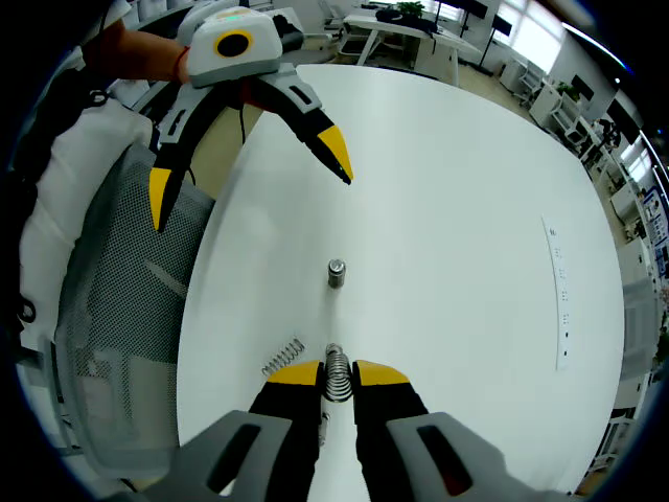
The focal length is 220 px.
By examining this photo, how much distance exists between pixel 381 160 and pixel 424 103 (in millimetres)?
263

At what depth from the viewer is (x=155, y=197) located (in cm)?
11.8

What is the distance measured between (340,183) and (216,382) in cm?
30.5

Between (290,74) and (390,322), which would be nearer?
(290,74)

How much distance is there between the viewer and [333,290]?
24.4cm

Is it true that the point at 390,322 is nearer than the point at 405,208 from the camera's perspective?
Yes

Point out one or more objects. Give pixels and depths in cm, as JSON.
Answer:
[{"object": "held spring", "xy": [338, 373], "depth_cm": 10.3}]

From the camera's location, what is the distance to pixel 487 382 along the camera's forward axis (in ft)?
0.664

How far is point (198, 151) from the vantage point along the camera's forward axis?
4.369 feet

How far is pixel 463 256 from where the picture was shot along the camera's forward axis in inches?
10.25

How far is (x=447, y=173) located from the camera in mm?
310

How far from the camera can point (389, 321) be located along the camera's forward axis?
0.233 m

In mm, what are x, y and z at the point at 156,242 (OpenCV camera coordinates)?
(-247, -23, 223)

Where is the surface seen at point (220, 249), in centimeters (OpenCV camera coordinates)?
(-15.5, -1.3, 25.8)

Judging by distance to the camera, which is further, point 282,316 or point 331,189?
point 331,189

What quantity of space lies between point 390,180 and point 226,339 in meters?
0.302

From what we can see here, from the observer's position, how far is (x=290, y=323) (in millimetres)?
230

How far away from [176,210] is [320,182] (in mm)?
213
